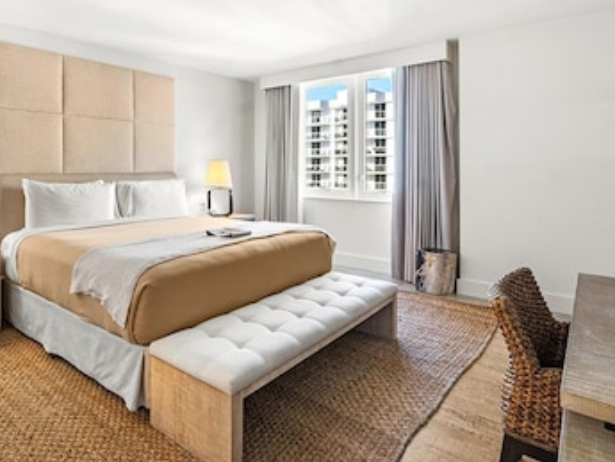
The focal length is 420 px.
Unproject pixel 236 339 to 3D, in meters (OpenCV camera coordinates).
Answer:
(-0.36, 0.49, 1.99)

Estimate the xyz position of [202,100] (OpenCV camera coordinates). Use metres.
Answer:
(-1.35, -1.64, 5.00)

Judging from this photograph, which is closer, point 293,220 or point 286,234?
point 286,234

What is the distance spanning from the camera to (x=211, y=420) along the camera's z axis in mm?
1738

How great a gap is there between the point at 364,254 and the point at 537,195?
6.12 ft

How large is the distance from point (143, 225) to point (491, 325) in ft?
9.11

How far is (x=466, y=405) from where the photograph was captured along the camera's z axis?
245 centimetres

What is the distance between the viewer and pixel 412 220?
4621 mm

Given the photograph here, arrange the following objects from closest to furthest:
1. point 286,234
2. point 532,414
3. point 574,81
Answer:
point 532,414 → point 286,234 → point 574,81

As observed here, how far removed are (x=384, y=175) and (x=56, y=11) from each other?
369cm

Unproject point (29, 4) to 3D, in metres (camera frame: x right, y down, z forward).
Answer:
(-2.06, -1.67, 2.64)

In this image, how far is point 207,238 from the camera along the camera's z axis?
2797mm

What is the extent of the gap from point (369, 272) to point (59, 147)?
3578 millimetres

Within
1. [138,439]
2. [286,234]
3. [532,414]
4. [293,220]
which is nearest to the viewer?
[532,414]

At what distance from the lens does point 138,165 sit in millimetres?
4197

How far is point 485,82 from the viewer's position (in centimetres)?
410

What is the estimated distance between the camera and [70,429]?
6.11ft

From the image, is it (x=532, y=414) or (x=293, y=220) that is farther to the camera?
(x=293, y=220)

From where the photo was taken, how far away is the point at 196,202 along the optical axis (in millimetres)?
5029

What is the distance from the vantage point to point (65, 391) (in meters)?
2.16

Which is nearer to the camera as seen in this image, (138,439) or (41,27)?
(138,439)

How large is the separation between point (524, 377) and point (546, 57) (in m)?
3.21

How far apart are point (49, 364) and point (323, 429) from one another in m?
1.68
